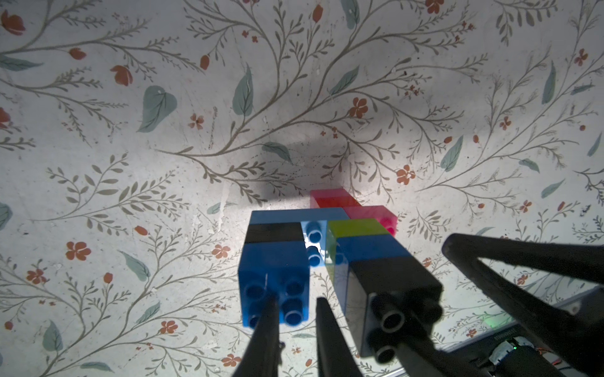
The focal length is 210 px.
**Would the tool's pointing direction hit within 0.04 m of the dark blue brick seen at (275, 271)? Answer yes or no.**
yes

